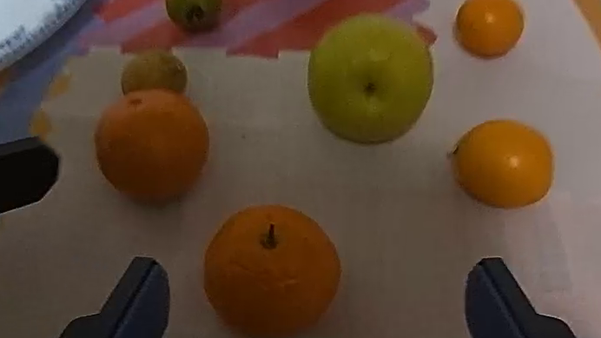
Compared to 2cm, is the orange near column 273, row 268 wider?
Yes
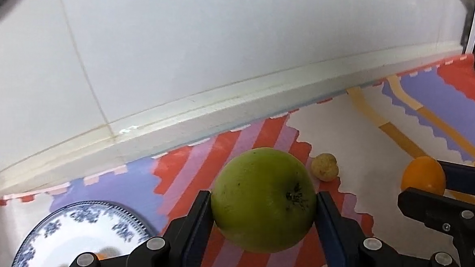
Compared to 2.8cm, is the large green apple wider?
Yes
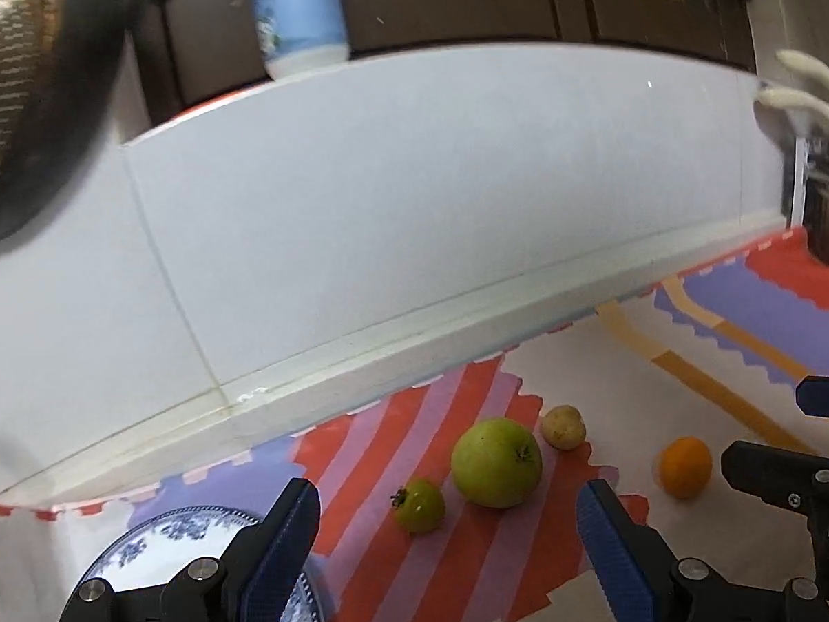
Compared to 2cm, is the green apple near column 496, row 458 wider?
Yes
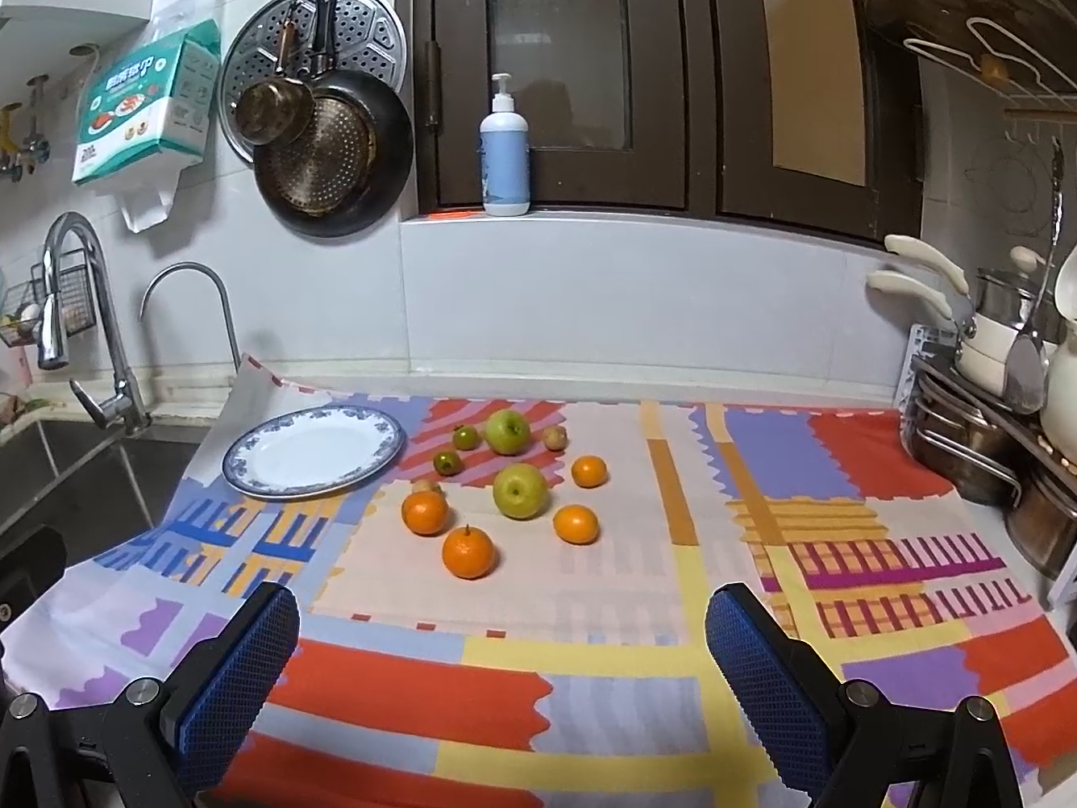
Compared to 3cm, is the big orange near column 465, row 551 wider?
Yes
